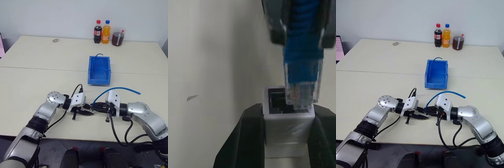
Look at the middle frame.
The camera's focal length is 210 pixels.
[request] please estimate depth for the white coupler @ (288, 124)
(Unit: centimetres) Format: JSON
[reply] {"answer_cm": 8.0}
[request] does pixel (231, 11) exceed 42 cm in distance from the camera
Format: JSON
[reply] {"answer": false}
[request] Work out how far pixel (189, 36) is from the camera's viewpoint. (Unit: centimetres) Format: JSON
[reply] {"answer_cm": 15.4}
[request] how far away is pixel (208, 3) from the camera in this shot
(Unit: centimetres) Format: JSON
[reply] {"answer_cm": 17.8}
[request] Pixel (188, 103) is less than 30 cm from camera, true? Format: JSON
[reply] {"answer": true}
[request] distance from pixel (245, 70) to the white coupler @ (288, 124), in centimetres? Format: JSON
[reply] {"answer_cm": 6.1}
